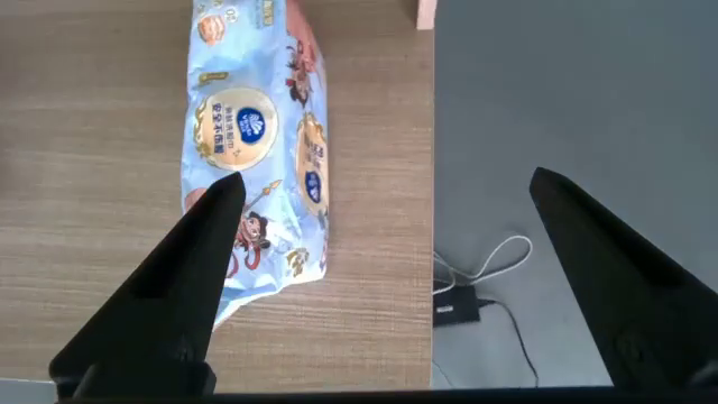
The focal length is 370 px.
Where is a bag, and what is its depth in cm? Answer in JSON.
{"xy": [255, 121], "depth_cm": 22.8}
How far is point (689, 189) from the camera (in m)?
1.049
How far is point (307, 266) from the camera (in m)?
0.251
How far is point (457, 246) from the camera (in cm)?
108.2
